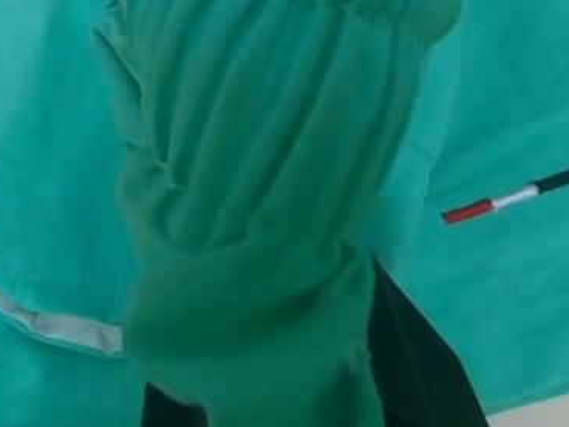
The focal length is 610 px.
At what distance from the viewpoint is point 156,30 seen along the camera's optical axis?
6.2 cm

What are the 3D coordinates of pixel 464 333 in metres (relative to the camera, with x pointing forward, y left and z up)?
(0.154, -0.043, -0.029)

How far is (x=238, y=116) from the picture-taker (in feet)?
0.191

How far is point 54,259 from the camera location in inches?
6.04

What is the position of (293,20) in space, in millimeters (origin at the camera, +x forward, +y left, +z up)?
(58, -1, 19)

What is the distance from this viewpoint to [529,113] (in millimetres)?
163

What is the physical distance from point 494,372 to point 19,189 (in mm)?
128

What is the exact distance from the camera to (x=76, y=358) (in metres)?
0.153

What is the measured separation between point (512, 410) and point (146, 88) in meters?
0.136

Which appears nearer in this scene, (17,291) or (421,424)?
(421,424)

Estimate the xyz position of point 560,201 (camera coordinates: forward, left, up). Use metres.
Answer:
(0.158, -0.068, 0.003)

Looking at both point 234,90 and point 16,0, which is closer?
point 234,90

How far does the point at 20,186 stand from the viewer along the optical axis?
0.157 metres

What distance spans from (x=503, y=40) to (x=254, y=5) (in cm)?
13.2

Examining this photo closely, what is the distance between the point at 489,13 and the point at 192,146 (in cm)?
14.2

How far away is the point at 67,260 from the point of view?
0.154 metres

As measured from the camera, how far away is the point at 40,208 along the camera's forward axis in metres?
0.156

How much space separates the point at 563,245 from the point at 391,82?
11.4 cm

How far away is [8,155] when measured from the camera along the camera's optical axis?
0.522ft
